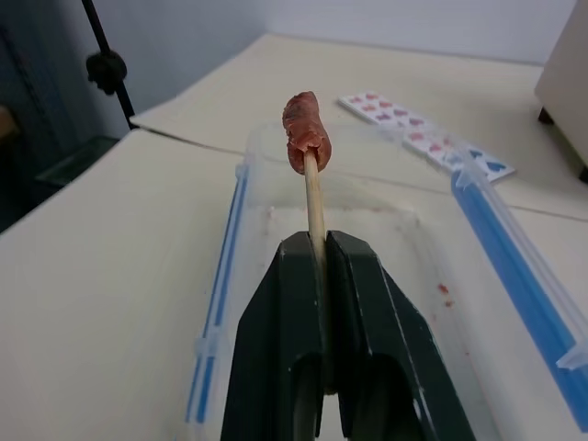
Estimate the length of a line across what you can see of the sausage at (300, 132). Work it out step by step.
Physical size ≈ 1.4 cm
Edge pixels: (288, 135), (324, 129)
Apparent size = √((324 − 288)² + (135 − 129)²) = 36 px
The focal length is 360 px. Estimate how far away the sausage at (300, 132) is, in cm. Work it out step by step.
Depth = focal length × physical size ÷ apparent size = 360 × 1.4 ÷ 36 = 14.0 cm
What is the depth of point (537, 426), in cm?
16.9
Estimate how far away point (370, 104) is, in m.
0.44
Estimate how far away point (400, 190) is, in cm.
30.5
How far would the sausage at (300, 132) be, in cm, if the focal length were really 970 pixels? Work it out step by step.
Depth = focal length × physical size ÷ apparent size = 970 × 1.4 ÷ 36 = 37.7 cm
